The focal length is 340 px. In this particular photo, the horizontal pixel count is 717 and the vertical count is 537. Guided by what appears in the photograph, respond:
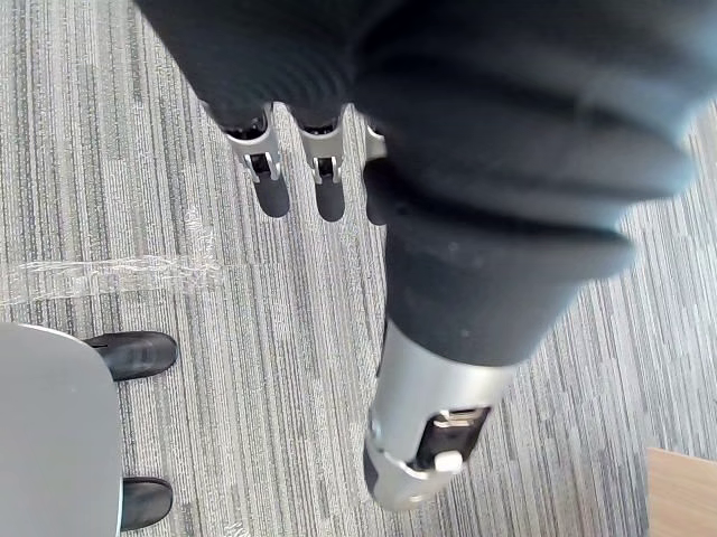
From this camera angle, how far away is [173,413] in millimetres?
517

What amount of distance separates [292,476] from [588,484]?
920 millimetres

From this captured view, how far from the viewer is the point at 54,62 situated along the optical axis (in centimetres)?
49.4

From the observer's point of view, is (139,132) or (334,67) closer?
(334,67)

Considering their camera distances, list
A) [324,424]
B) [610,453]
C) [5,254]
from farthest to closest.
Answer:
[610,453] → [324,424] → [5,254]

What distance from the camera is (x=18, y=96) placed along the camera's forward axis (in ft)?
1.540

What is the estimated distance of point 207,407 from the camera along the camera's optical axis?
0.539 meters

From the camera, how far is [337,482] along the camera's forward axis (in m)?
0.625

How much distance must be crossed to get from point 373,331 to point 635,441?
112.0cm

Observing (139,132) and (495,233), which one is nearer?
(495,233)

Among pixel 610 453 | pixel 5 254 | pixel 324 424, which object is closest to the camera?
pixel 5 254

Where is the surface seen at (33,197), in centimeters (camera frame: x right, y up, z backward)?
(-46.6, 11.2, -46.8)

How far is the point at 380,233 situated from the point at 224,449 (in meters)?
0.486

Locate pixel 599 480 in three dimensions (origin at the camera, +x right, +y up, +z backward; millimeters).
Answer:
(702, -616, -1036)

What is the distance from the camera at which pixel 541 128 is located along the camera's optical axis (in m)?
0.041

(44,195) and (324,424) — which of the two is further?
(324,424)

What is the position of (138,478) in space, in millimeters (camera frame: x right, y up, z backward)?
(-333, -289, -490)

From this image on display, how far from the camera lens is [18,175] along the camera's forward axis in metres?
0.463

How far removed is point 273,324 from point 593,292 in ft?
3.461

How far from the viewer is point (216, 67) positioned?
2.60 inches

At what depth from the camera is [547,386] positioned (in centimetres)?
95.3

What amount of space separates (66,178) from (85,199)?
0.122 feet

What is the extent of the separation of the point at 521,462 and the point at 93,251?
39.67 inches
